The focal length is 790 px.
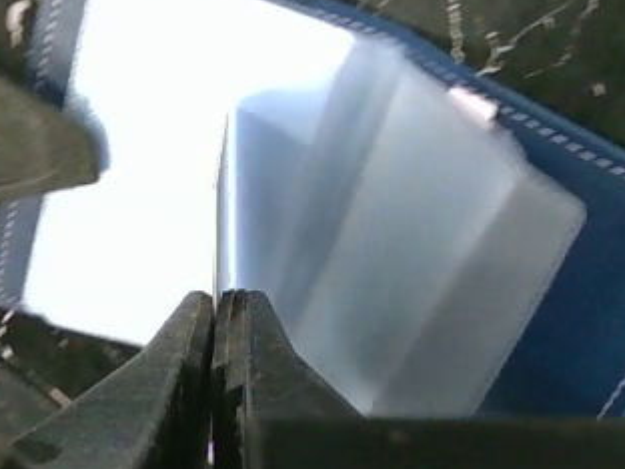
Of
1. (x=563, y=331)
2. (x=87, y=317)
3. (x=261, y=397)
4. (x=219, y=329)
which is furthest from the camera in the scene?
(x=87, y=317)

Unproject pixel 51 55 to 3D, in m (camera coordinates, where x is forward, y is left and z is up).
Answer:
(0.186, 0.063, 0.043)

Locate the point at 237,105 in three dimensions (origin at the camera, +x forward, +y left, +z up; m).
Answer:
(0.176, 0.017, 0.029)

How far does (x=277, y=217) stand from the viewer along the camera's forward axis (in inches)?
6.93

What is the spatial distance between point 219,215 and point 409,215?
4.9 centimetres

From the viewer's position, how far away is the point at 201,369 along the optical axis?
109 mm

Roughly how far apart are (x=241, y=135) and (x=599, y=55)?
76 mm

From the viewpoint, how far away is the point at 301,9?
0.550ft

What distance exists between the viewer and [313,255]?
0.576 feet

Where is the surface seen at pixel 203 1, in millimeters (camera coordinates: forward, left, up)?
(173, 24, 52)

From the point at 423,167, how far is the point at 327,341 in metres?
0.05

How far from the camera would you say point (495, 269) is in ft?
0.51

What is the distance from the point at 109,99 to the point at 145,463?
134 millimetres

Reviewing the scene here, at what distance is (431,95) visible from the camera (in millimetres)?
152

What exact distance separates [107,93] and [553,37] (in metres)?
0.10

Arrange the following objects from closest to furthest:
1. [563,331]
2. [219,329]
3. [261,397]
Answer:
[261,397]
[219,329]
[563,331]

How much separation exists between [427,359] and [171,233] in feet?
0.23

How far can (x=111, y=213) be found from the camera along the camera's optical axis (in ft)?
0.63

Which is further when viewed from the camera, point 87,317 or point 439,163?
point 87,317

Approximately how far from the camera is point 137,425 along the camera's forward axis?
81mm

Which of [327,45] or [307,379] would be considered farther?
[327,45]

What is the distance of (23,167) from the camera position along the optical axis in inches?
6.80

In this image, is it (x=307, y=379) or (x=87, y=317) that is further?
(x=87, y=317)
